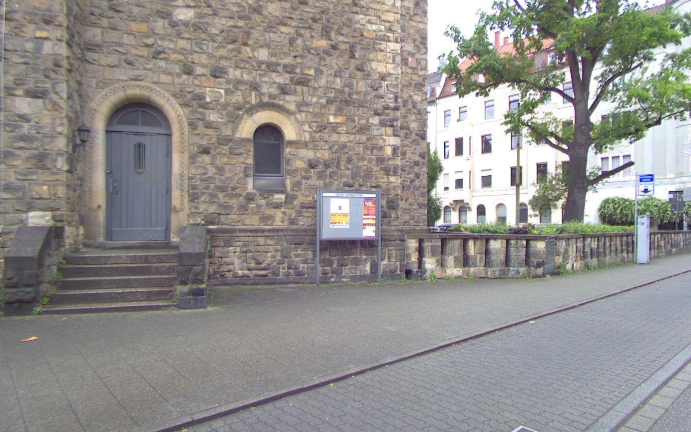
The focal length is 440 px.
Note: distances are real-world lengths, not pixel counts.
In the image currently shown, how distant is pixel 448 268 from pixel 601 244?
691 cm

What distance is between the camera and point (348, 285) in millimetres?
9316

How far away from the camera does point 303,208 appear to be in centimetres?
963

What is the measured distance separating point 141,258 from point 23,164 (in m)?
2.34

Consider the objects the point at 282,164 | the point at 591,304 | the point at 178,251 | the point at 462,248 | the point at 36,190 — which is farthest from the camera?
the point at 462,248

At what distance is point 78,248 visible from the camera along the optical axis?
8.08 m

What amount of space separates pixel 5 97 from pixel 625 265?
16579 mm

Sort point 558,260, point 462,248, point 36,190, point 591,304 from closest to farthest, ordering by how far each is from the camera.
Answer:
point 36,190 < point 591,304 < point 462,248 < point 558,260

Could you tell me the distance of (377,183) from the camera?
33.3 feet

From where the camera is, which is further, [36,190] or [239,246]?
[239,246]

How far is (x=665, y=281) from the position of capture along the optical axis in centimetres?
1123

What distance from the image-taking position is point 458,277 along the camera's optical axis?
34.9ft

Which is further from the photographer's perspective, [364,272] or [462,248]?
[462,248]

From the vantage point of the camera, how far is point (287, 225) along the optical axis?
31.1ft

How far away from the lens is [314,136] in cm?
971

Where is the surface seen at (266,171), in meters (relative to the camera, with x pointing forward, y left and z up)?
(11.09, 2.00, 1.08)

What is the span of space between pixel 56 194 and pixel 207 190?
262 cm

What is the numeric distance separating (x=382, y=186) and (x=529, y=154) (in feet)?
125

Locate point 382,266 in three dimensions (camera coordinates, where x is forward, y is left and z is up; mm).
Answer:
(10034, -848, -1115)

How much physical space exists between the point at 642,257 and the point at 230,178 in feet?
48.7

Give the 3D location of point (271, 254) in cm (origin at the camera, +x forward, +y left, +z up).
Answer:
(932, 156, -79)

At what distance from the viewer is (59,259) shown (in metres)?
7.01

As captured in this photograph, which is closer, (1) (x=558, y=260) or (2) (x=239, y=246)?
(2) (x=239, y=246)
